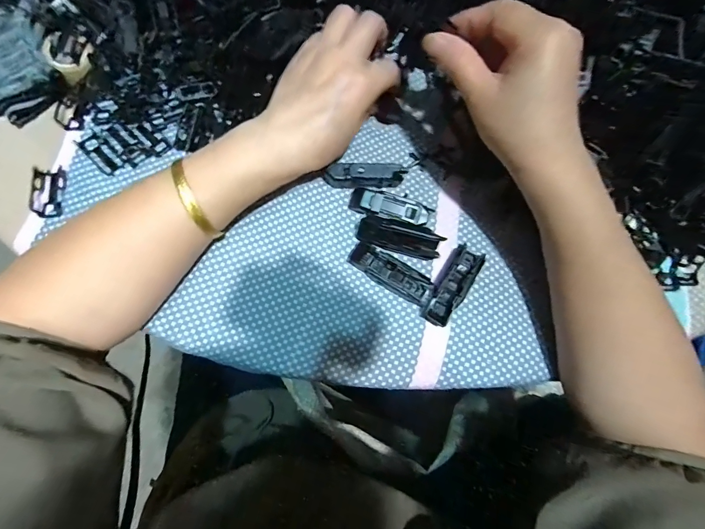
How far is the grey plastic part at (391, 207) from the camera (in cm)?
29.2
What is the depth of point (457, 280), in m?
0.274
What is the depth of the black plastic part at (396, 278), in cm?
28.0
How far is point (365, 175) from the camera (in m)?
0.288
